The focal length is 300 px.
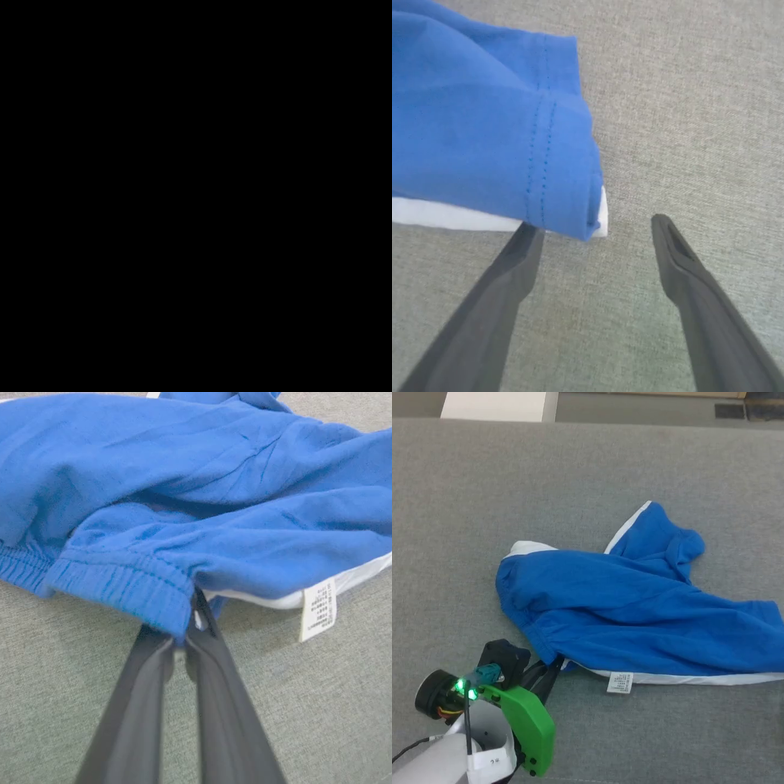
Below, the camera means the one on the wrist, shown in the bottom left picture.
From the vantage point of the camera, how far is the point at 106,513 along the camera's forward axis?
128mm

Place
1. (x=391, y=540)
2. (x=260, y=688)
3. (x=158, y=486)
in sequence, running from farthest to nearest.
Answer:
(x=391, y=540) > (x=260, y=688) > (x=158, y=486)

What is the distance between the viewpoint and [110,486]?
130mm

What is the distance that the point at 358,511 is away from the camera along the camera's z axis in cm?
17.5

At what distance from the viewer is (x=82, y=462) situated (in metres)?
0.125

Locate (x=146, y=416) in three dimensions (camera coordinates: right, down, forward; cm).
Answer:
(-2.7, -9.3, 15.1)

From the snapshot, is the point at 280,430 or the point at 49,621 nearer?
the point at 49,621

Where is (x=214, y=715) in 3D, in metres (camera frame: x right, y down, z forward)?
(0.004, 0.027, 0.065)

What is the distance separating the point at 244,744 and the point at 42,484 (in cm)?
12.2

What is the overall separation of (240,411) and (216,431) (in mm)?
23

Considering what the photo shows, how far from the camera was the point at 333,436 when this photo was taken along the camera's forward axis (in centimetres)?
19.7

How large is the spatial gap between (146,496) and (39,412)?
2.61 inches

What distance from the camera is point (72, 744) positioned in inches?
5.29

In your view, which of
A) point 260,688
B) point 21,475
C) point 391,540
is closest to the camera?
point 21,475

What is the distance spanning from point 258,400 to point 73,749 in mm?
256

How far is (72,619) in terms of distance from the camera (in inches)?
5.94

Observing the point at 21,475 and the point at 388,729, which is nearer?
the point at 21,475

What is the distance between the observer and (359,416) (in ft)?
0.911

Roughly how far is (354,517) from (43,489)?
167 mm

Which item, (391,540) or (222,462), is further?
(391,540)

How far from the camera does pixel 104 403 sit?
145mm

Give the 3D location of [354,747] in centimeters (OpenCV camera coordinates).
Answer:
(8.8, 8.8, 17.2)

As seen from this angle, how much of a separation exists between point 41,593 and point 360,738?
0.192 m
